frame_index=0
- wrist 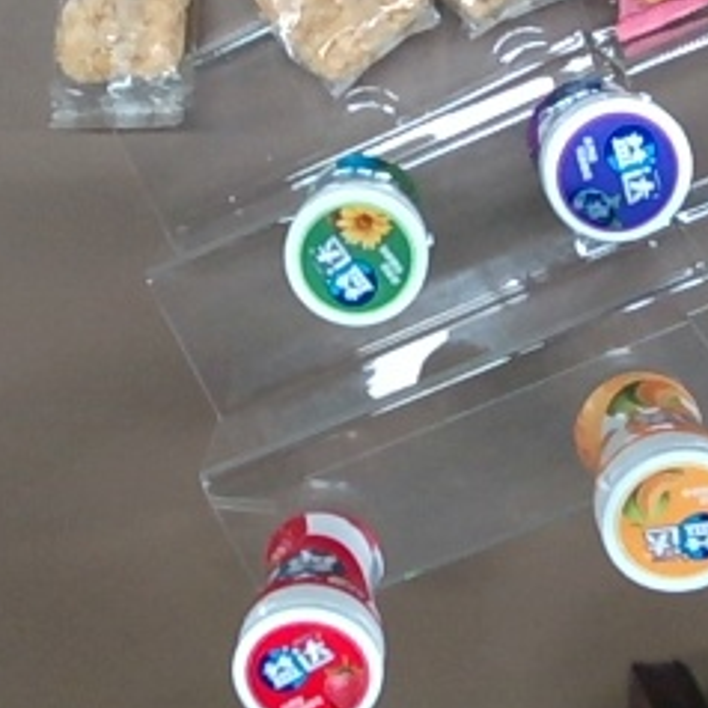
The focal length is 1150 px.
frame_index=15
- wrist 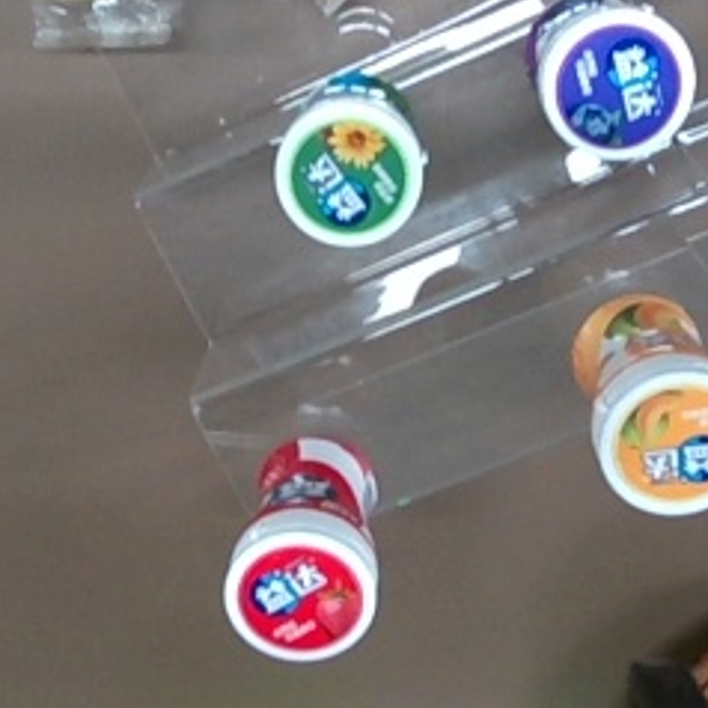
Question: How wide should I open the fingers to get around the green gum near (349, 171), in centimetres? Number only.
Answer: 5.8

